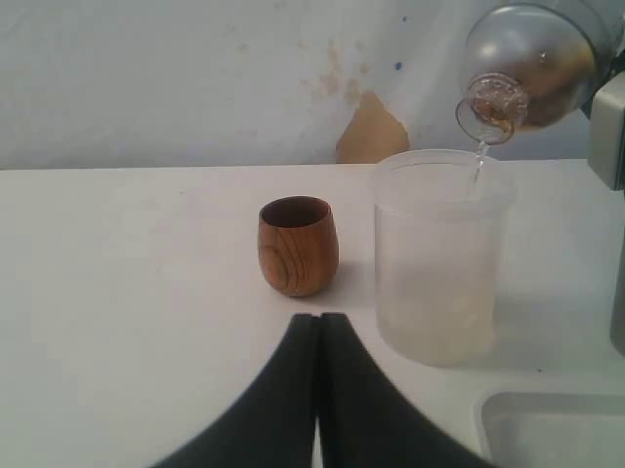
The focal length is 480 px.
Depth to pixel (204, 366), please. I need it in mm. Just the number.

383

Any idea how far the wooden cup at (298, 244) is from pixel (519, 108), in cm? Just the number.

21.5

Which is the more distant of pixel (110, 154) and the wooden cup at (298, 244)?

pixel (110, 154)

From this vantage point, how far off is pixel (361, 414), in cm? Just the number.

7.3

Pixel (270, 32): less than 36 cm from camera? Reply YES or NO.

NO

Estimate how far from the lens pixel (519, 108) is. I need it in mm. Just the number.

238

